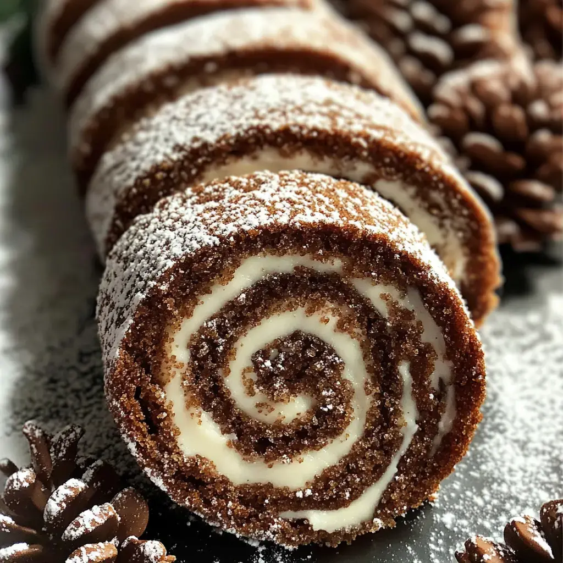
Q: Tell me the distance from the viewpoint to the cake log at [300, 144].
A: 24.6 centimetres
